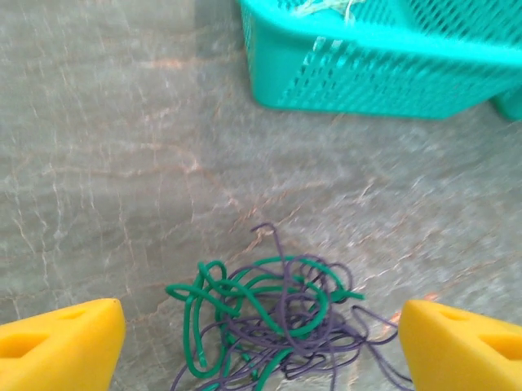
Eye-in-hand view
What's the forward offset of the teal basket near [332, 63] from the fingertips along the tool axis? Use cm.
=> 14.8
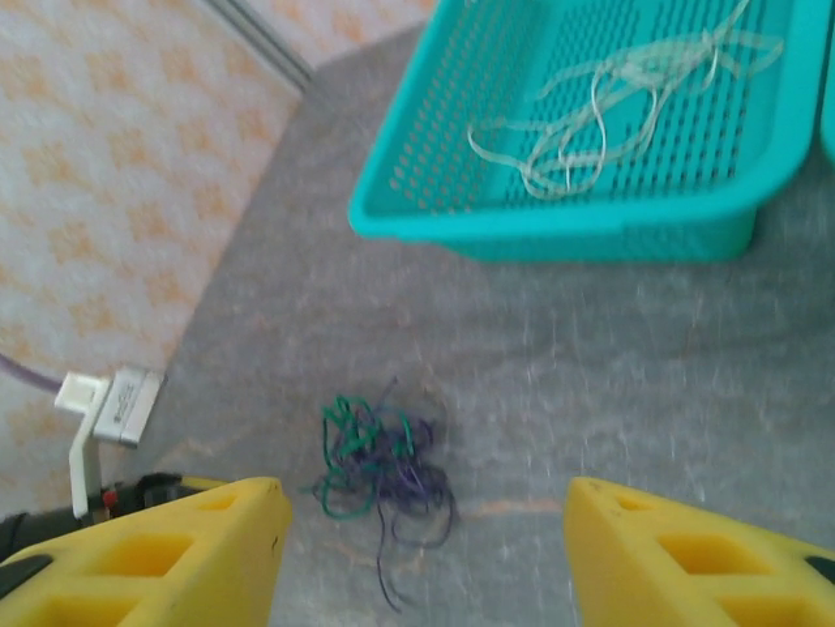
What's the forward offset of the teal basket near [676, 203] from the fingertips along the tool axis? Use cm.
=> 13.7
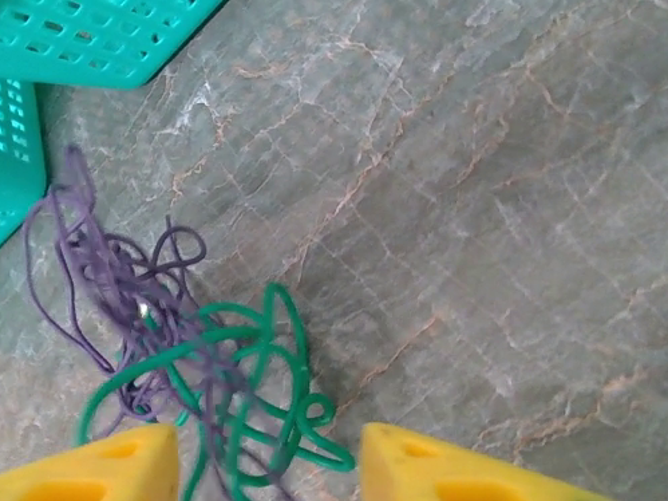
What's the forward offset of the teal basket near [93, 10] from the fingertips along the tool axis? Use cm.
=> 13.7
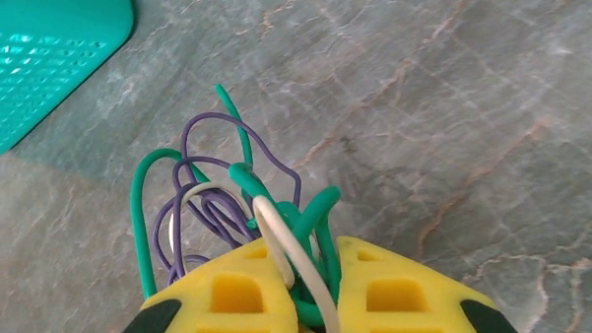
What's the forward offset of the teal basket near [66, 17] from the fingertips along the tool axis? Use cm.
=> 13.0
